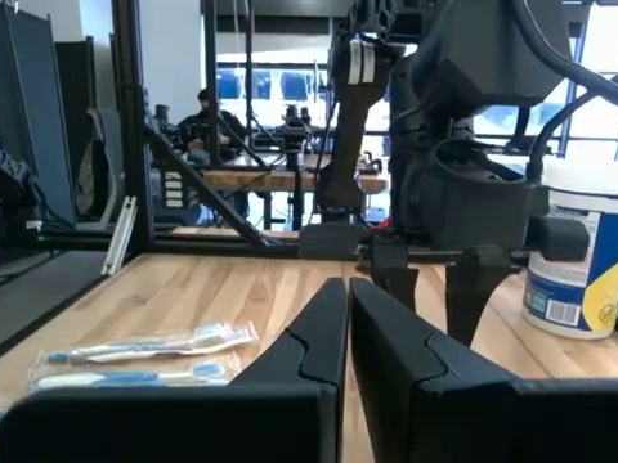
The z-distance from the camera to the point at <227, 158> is 2103 mm.
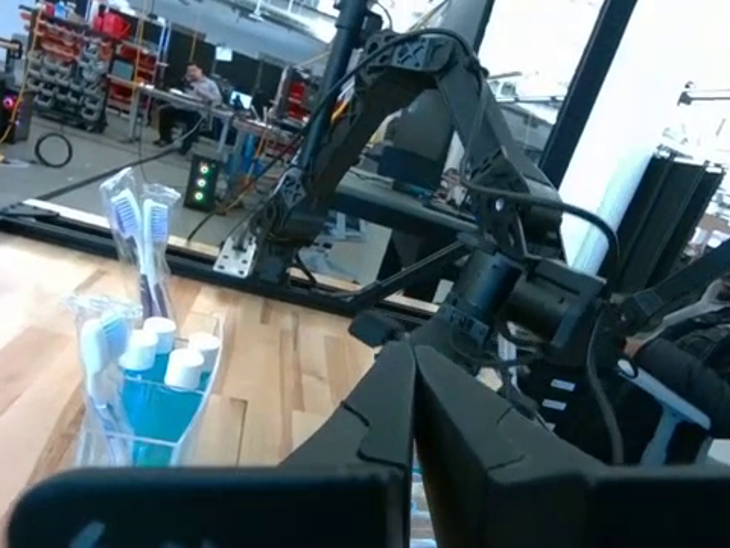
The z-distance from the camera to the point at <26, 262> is 601 mm.
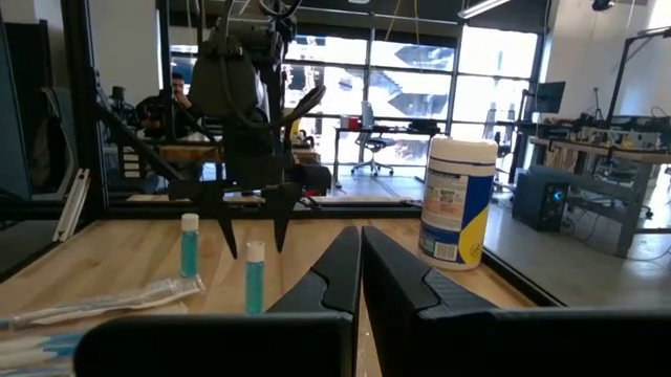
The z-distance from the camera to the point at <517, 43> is 4663 mm.
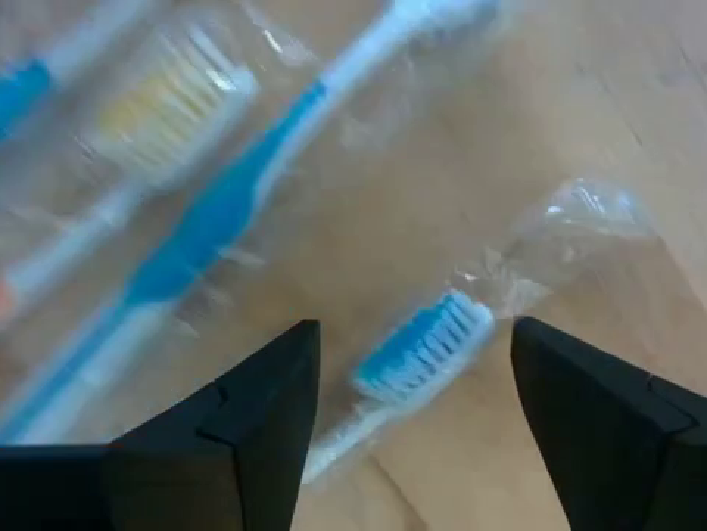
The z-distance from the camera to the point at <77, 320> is 106 mm.
